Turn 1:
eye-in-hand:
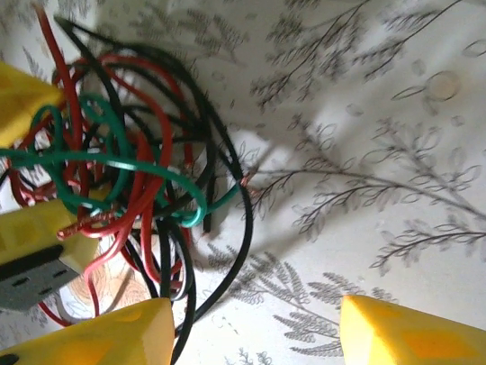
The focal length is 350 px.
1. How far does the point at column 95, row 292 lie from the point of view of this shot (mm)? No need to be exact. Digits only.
200
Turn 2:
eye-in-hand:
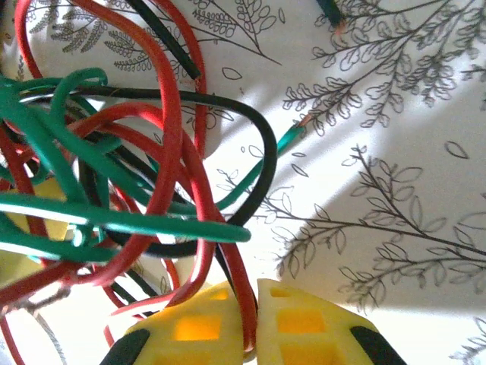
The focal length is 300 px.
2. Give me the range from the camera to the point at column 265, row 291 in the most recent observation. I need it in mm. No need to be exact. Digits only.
81
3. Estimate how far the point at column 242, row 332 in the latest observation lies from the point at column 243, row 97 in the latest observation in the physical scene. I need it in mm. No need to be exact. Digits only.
62
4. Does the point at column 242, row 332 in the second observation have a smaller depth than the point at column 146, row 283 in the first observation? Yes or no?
Yes
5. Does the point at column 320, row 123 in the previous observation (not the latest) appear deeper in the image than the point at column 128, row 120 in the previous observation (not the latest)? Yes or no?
No
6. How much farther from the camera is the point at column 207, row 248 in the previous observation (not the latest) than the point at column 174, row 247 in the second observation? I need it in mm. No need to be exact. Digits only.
86
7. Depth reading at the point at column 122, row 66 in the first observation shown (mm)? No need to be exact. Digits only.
174
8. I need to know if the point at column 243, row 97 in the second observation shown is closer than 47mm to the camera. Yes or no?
No
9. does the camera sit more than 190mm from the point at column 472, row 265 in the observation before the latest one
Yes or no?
No
